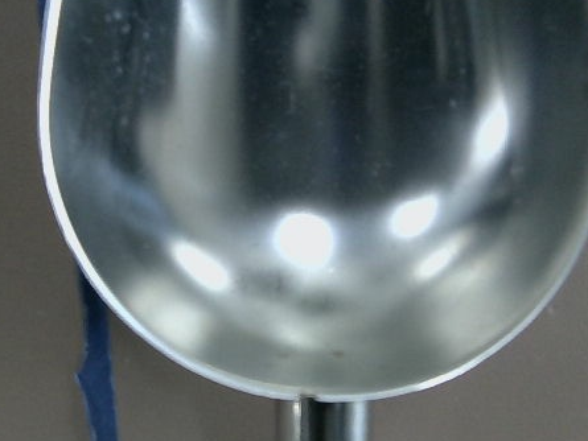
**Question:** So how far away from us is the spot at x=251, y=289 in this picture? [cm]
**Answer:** Approx. 12.4 cm.

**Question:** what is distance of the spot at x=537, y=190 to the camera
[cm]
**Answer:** Approx. 13.3 cm.

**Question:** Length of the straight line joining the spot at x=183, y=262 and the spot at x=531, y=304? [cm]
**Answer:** Approx. 7.0 cm.

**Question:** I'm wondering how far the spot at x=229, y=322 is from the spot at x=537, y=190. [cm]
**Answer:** Approx. 7.1 cm.

